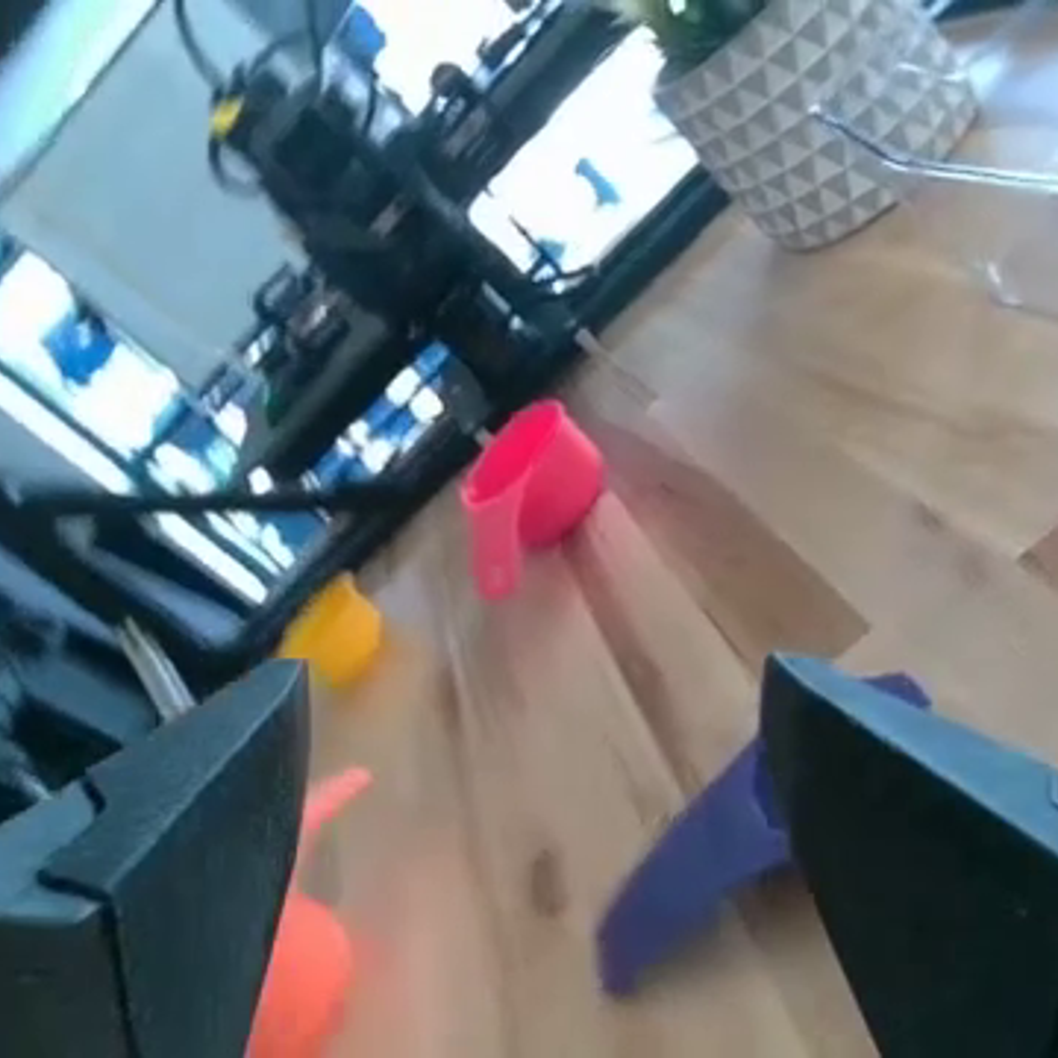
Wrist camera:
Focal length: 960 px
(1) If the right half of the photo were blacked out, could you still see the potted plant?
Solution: no
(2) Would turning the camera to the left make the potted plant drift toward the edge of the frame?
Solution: yes
